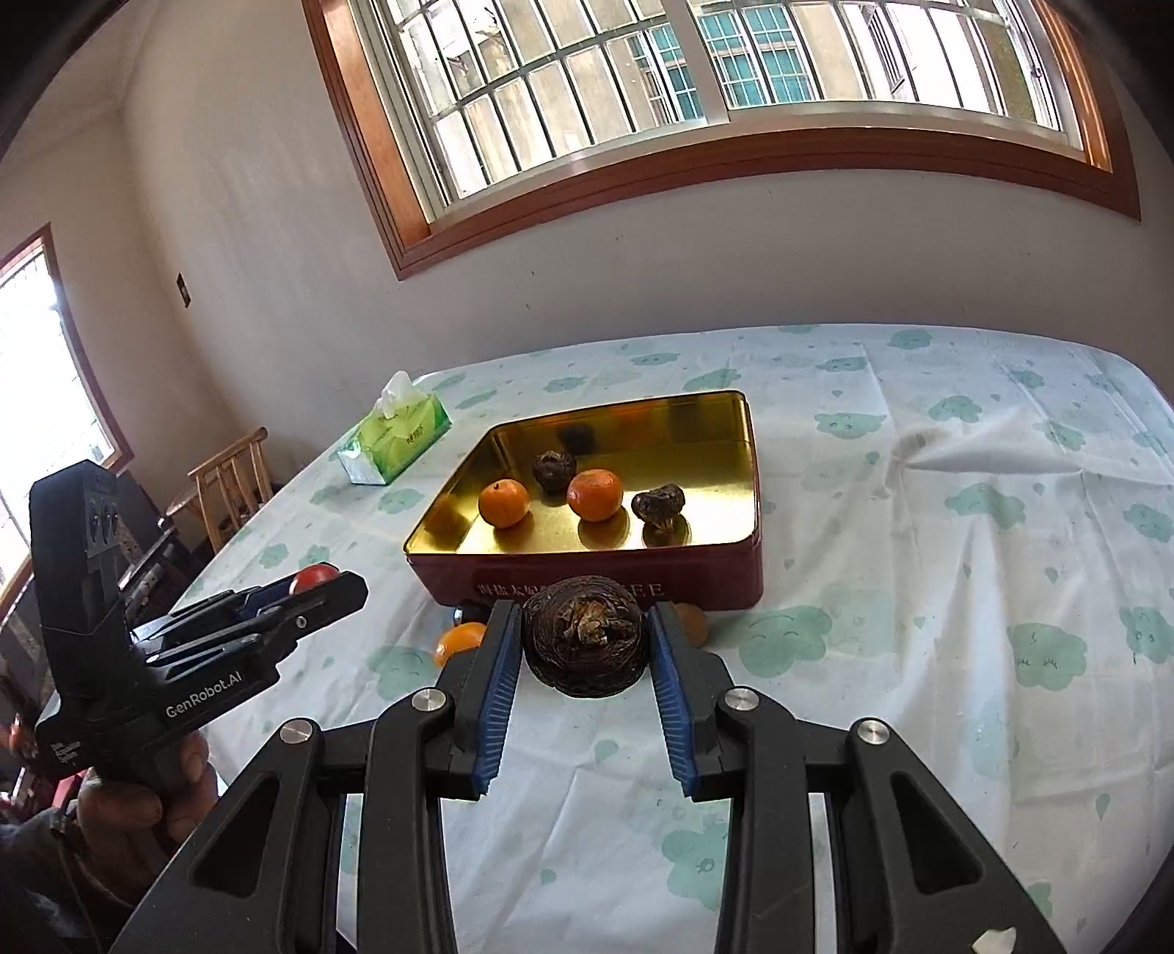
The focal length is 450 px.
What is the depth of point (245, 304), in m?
1.323
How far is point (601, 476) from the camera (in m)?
0.333
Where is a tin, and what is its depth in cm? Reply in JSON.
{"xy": [734, 579], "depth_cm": 23.0}
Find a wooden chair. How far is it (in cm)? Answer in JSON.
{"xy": [227, 478], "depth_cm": 113.8}
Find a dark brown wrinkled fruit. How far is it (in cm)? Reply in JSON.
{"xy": [584, 646], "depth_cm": 11.0}
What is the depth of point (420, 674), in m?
0.270
